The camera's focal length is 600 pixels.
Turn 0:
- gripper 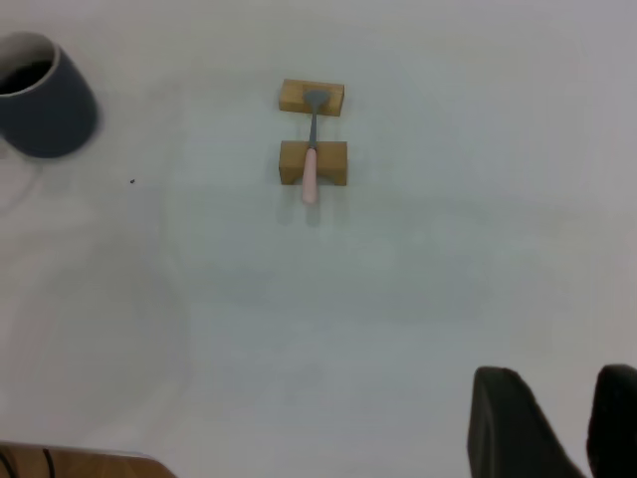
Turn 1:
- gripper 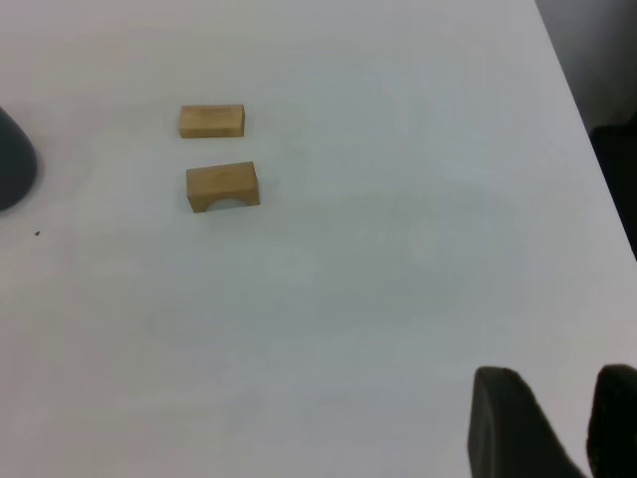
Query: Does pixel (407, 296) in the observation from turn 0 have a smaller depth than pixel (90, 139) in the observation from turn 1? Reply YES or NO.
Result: YES
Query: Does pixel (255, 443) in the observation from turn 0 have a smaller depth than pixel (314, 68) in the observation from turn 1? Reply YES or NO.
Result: YES
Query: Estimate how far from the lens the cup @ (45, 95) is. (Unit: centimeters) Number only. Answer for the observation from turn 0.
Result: 50.2
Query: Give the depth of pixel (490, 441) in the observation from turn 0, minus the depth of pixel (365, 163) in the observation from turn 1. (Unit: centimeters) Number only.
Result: -46.7
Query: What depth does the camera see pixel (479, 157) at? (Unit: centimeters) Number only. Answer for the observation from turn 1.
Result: 56.4
